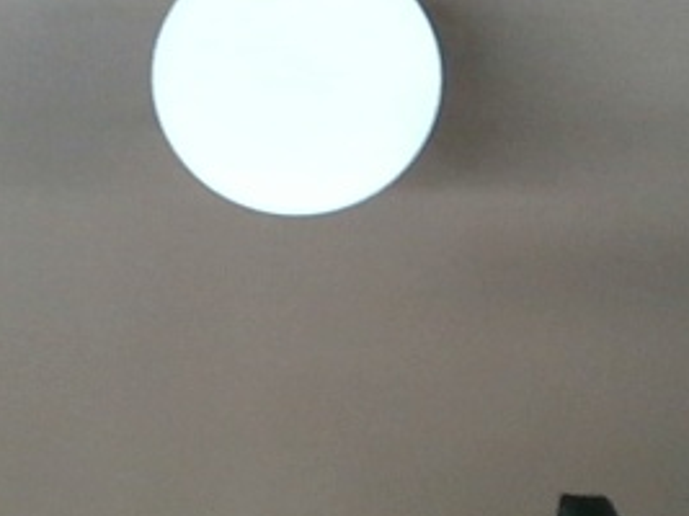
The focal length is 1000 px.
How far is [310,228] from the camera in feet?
2.107

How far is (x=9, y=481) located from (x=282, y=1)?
1.454 ft

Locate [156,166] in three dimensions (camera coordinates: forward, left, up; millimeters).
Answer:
(633, 120, 59)

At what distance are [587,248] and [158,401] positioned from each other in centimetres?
29.9

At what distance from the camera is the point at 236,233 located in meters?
0.644

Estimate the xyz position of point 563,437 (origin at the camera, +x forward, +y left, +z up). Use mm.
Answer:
(677, -145, -117)

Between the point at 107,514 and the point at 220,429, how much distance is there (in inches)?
4.07

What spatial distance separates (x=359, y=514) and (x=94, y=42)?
360 mm

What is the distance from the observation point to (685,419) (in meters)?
0.671

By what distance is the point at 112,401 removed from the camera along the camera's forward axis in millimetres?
678

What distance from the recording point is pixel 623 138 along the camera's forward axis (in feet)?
2.037

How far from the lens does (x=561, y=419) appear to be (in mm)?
674

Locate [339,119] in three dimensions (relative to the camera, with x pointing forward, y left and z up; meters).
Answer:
(0.405, 0.002, 0.057)

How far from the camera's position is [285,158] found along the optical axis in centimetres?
40.4

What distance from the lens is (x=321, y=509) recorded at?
696 mm

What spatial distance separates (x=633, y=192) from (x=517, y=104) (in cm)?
9.3

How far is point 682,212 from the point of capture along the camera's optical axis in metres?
0.633
